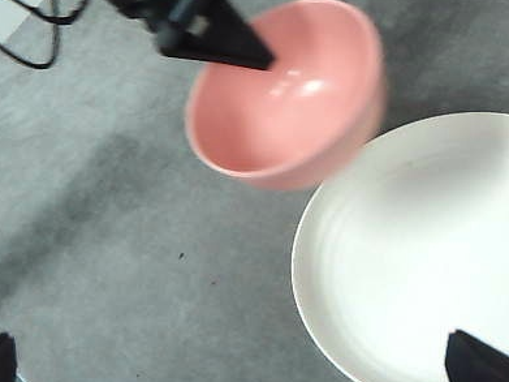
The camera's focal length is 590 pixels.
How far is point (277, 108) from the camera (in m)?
0.410
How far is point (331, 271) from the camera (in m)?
0.397
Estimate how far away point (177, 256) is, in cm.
47.5
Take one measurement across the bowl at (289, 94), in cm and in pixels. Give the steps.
Real size ~ 12.5 cm
Edge pixels: (219, 171), (371, 22)
Apparent size = sqrt((371 - 219)**2 + (171 - 22)**2) = 213 px
